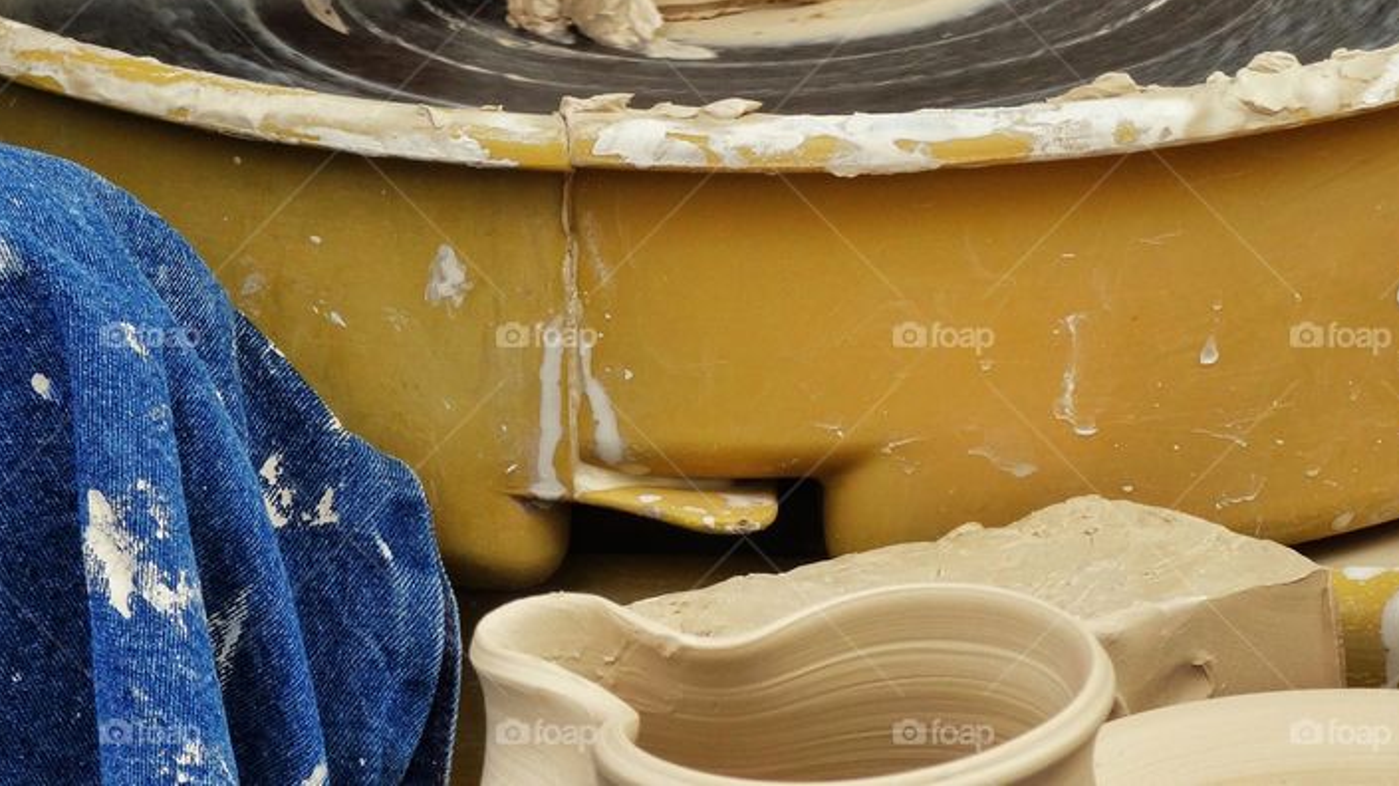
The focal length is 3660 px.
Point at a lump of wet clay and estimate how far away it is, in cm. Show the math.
Position in the image: (1104, 580)
Edges: (639, 604), (1330, 610)
Apparent size = √((1330 − 639)² + (610 − 604)²) = 691 px
Physical size ≈ 13.9 cm
Distance = focal length × physical size / apparent size = 3660 × 13.9 / 691 = 73.6 cm
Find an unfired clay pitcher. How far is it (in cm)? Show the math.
Position in the image: (794, 693)
Edges: (485, 693), (1110, 687)
Apparent size = √((1110 − 485)² + (693 − 687)²) = 625 px
Physical size ≈ 11.4 cm
Distance = focal length × physical size / apparent size = 3660 × 11.4 / 625 = 66.8 cm
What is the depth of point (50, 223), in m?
0.651
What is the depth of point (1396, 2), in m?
0.841
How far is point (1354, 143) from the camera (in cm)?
73.7
